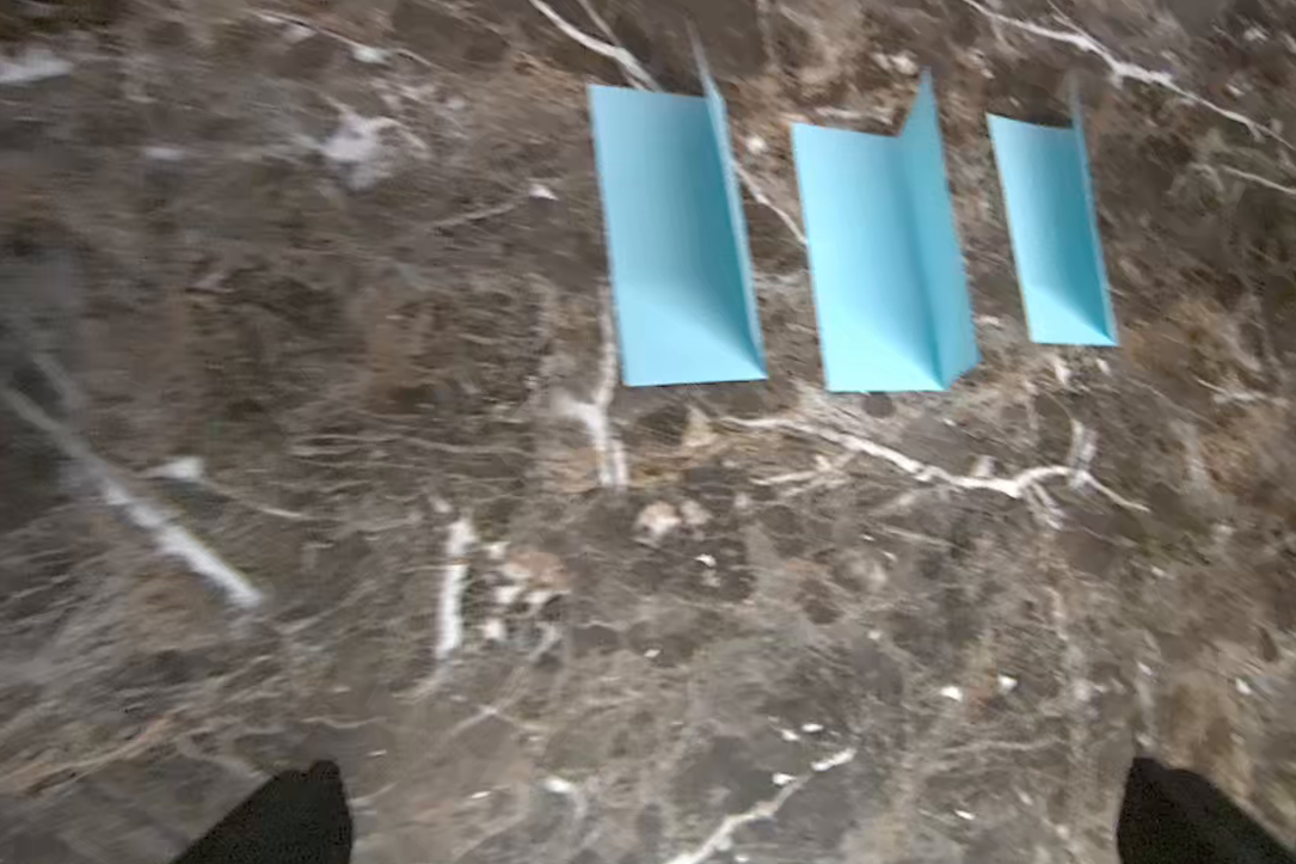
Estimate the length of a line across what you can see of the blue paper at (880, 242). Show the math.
Physical size: about 11.8 cm
Edge pixels: (862, 133), (905, 390)
Size in pixels = sqrt((905 - 862)^2 + (390 - 133)^2) = 261 px
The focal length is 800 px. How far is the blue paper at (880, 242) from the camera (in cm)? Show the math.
Depth = focal length * physical size / size in pixels = 800 * 11.8 / 261 = 36.2 cm
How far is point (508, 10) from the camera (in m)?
0.319
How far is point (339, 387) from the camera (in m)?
0.253
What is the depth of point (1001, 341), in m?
0.387
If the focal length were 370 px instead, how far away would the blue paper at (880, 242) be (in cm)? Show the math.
Depth = focal length * physical size / size in pixels = 370 * 11.8 / 261 = 16.7 cm
